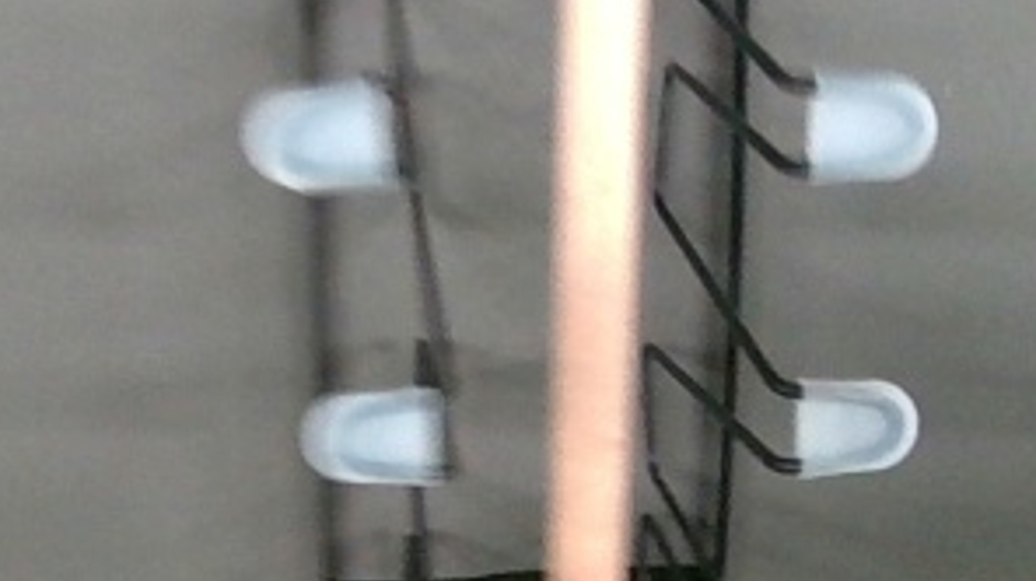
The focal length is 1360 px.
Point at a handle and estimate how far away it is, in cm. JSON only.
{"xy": [596, 400], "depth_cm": 24.6}
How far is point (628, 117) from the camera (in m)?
0.238
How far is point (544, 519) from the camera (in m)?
0.453
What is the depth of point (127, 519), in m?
0.454
